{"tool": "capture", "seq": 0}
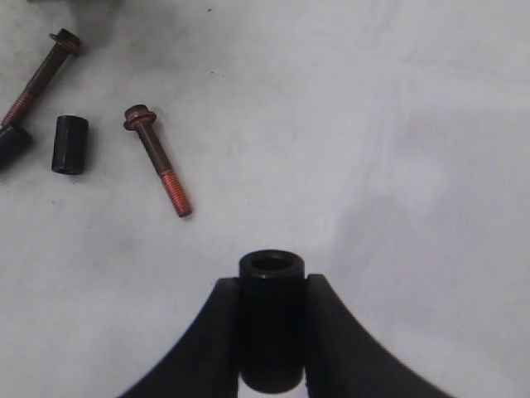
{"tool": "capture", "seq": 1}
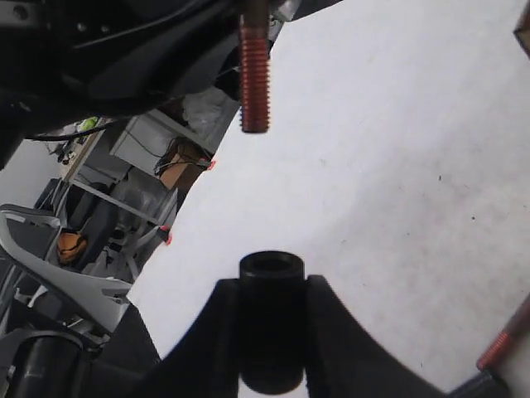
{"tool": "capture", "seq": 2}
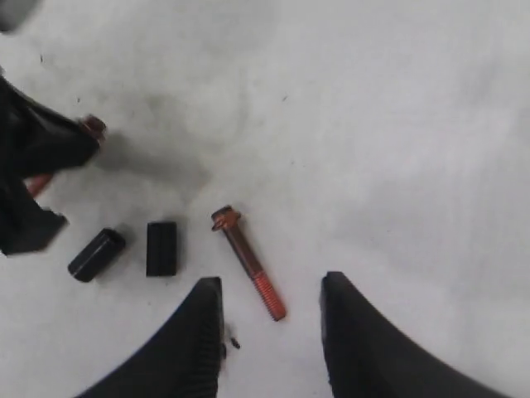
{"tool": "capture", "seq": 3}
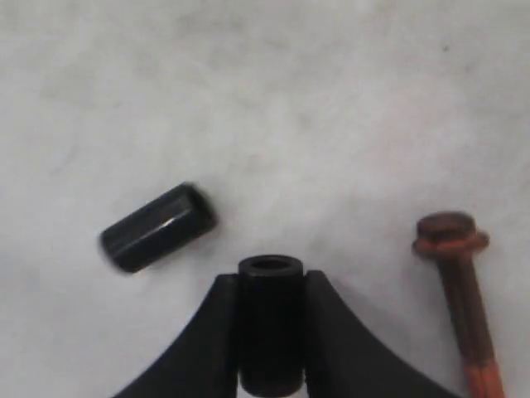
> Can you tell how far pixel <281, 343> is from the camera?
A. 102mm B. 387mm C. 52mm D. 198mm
A.
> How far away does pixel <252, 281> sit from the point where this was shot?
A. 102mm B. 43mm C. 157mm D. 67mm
A.
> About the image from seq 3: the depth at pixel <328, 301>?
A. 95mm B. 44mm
A.
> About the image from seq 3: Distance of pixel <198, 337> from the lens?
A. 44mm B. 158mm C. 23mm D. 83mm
D.
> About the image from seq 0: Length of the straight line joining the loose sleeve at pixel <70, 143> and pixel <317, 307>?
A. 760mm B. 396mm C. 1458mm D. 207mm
D.
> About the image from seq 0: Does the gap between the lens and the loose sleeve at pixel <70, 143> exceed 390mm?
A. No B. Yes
A.
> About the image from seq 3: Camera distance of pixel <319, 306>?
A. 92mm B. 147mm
A.
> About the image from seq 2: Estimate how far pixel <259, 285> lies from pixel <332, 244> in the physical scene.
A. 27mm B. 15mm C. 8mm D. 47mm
D.
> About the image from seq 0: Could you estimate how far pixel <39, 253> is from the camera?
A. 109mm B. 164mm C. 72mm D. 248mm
D.
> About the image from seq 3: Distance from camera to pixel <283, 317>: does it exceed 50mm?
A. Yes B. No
A.
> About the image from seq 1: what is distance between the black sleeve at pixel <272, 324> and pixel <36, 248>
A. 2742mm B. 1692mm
A.
